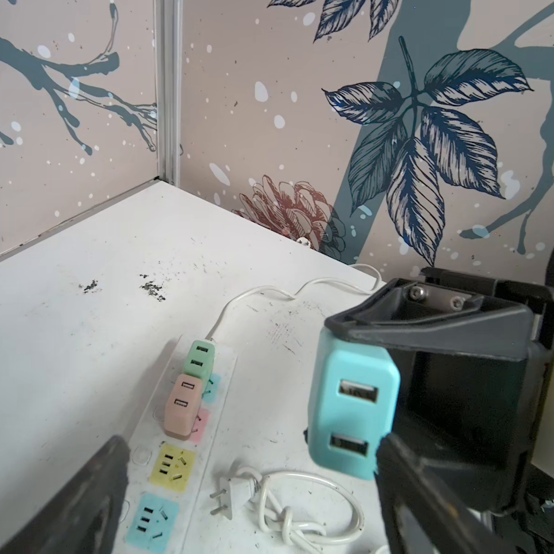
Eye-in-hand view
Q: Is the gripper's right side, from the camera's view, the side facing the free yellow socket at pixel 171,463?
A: no
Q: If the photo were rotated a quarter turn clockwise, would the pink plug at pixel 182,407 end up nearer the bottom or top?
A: top
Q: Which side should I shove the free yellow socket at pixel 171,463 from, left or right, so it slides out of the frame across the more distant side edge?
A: left
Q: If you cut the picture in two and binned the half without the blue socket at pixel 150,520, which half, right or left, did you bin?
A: right
